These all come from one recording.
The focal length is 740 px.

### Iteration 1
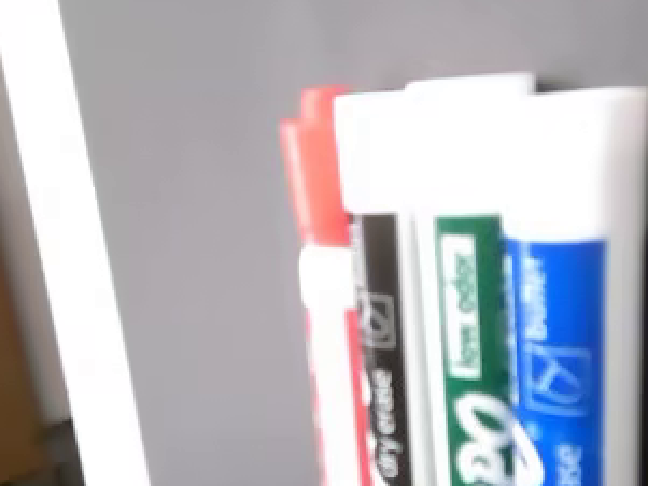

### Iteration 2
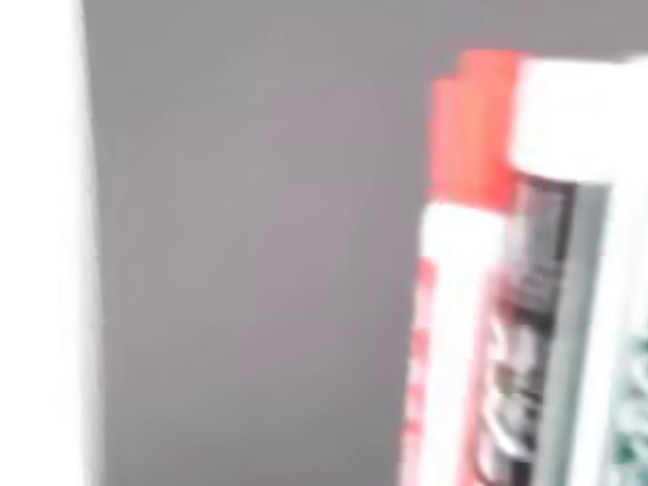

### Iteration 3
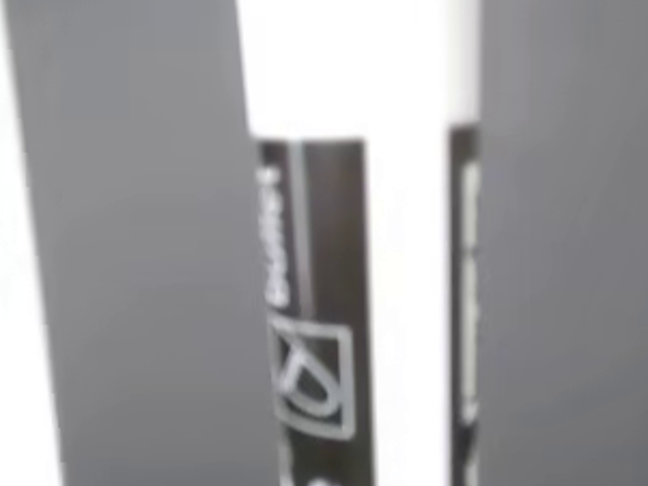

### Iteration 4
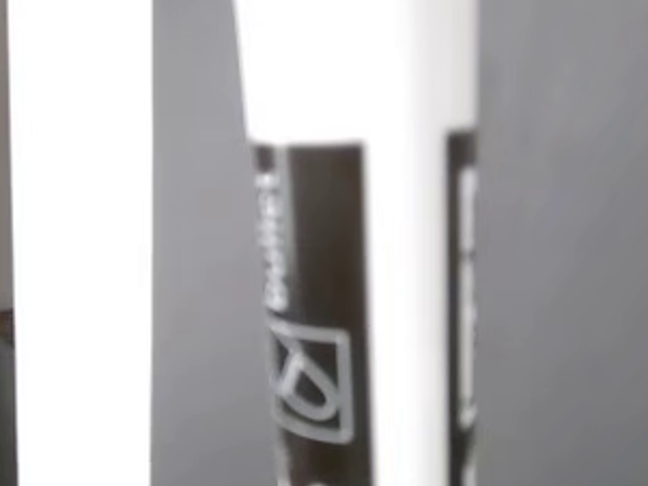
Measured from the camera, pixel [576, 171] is 19.3 centimetres away.
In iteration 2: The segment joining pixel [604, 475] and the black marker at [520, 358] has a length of 2.4 centimetres.
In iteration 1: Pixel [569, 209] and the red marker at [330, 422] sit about 7.3 centimetres from each other.
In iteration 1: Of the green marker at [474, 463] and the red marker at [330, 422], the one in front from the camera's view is the green marker.
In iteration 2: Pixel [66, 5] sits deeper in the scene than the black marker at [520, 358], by 13.6 centimetres.
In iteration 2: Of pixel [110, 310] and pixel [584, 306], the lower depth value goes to pixel [584, 306].
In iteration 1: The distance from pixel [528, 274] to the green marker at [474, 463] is 3.5 centimetres.
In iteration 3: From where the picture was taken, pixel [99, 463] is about 32.7 centimetres away.
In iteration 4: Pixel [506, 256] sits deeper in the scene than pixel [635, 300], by 2.8 centimetres.
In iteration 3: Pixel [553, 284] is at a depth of 21.0 centimetres.
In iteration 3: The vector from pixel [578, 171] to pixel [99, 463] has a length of 23.8 centimetres.
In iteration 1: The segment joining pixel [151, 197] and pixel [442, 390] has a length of 15.2 centimetres.
